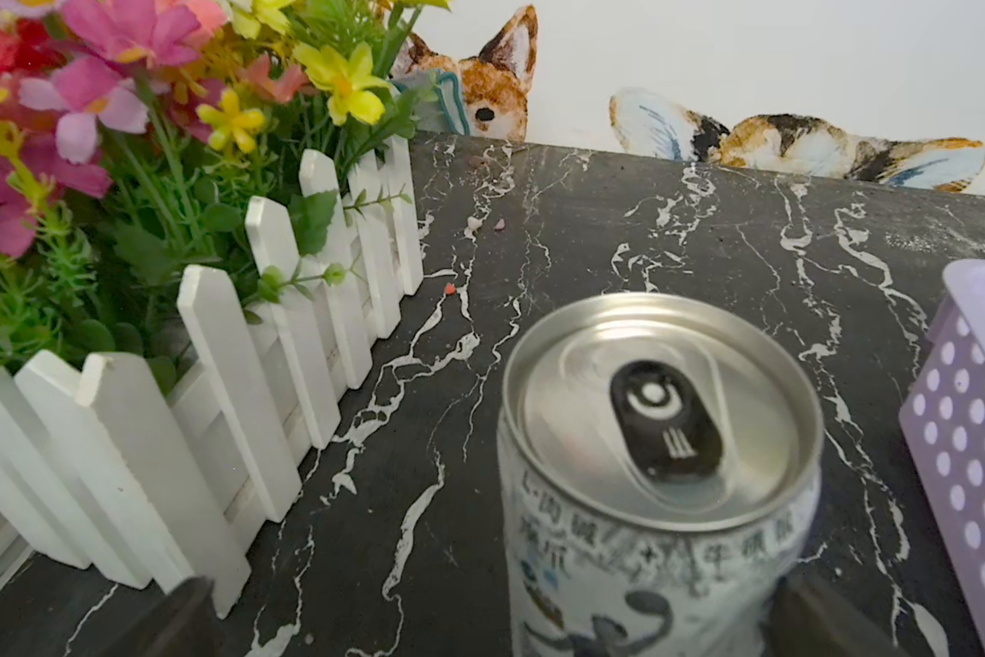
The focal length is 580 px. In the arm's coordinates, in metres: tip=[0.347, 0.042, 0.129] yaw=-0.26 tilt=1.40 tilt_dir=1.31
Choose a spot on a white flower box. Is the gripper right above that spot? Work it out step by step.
White flower box: at (141, 484)
Where the gripper would land: (504, 606)
Gap right in the picture ≈ -0.103 m
Gap up in the picture ≈ 0.051 m
Picture right, in the arm's axes = (cos(yaw), sin(yaw)) = (cos(-0.26), sin(-0.26)) = (0.966, -0.257)
Picture up, in the arm's axes = (-sin(yaw), cos(yaw)) = (0.257, 0.966)
Move = gap right * picture right + gap up * picture up = -0.103 * (0.966, -0.257) + 0.051 * (0.257, 0.966) = (-0.086, 0.076) m
Target = tip + move = (0.347, 0.042) + (-0.086, 0.076) = (0.261, 0.118) m
Length of the move = sqrt((-0.086)^2 + 0.076^2) = 0.115 m
Lined up (within 0.02 m)? 0.115 >= 0.02, so no
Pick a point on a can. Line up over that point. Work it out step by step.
Can: at (672, 581)
Where the gripper would land: (504, 606)
Gap right in the picture ≈ 0.022 m
Gap up in the picture ≈ -0.005 m (measured in the arm's xy plane; from this camera angle, the point appears above the landing spot)
Picture right, in the arm's axes = (cos(yaw), sin(yaw)) = (cos(-0.26), sin(-0.26)) = (0.966, -0.257)
Picture up, in the arm's axes = (-sin(yaw), cos(yaw)) = (0.257, 0.966)
Move = gap right * picture right + gap up * picture up = 0.022 * (0.966, -0.257) + (-0.005) * (0.257, 0.966) = (0.020, -0.010) m
Target = tip + move = (0.347, 0.042) + (0.020, -0.010) = (0.367, 0.032) m
Length of the move = sqrt(0.020^2 + (-0.010)^2) = 0.022 m
Already lined up (within 0.02 m)? 0.022 >= 0.02, so no
